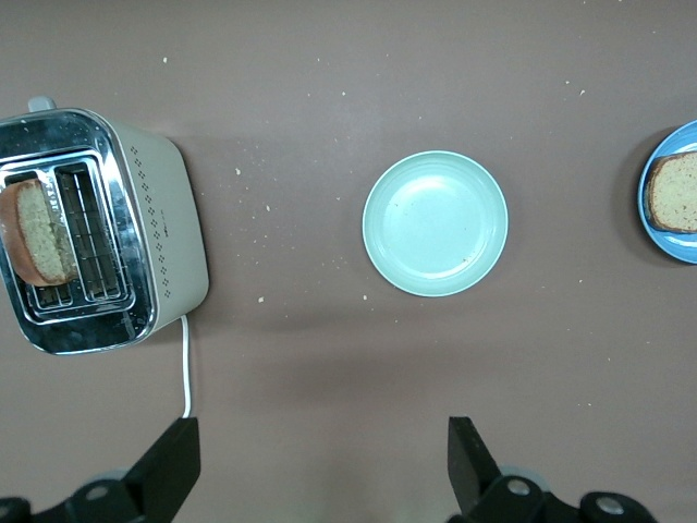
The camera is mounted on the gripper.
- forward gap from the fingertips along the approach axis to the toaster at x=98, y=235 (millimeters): 281
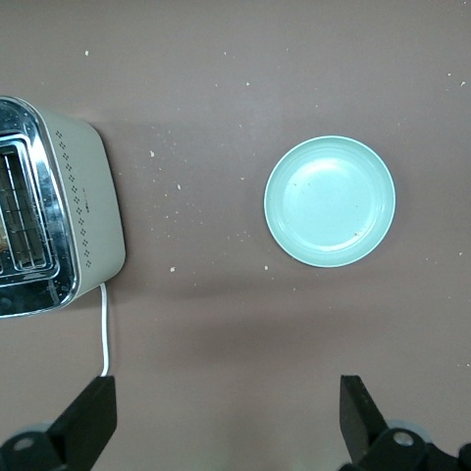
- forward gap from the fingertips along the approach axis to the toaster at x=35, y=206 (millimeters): 262
